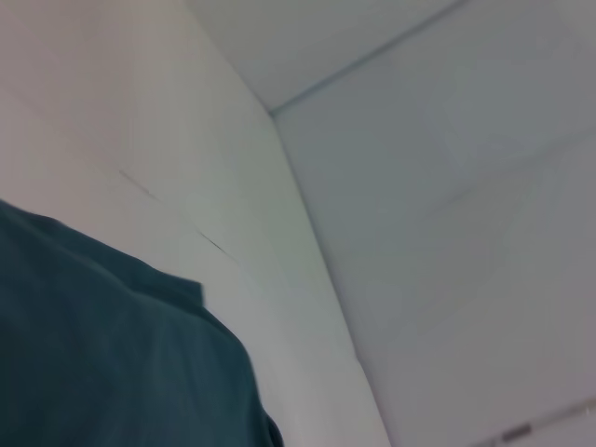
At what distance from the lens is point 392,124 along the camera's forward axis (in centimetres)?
113.3

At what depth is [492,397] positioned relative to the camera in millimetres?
879

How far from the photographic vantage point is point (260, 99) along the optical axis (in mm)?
1218

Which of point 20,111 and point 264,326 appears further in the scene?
point 264,326

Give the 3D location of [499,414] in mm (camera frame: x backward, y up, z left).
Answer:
(-865, -283, -314)

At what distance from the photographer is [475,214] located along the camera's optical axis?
996mm

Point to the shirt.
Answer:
(94,354)

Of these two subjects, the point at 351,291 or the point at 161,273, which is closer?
the point at 161,273

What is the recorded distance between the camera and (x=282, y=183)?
41.47 inches

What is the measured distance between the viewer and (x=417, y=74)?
3.761 feet

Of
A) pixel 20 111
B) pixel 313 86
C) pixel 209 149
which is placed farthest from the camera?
pixel 313 86

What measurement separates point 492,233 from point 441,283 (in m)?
0.121

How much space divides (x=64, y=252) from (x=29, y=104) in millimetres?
125

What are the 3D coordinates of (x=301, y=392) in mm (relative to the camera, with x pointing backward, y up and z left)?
(-611, -177, -10)

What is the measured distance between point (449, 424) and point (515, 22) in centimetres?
75.1

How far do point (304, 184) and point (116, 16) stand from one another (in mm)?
595

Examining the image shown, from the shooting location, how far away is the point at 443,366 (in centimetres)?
92.5

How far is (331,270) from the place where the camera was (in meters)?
1.072
